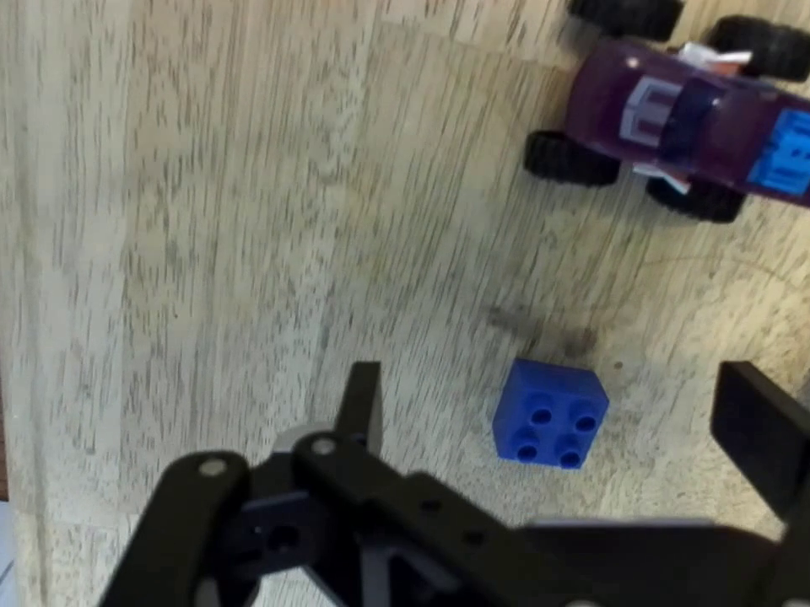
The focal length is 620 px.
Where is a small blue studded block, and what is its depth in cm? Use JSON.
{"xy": [551, 412], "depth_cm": 21.0}
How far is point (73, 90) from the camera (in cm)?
17.4
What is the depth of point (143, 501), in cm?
24.5
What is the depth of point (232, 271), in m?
0.202
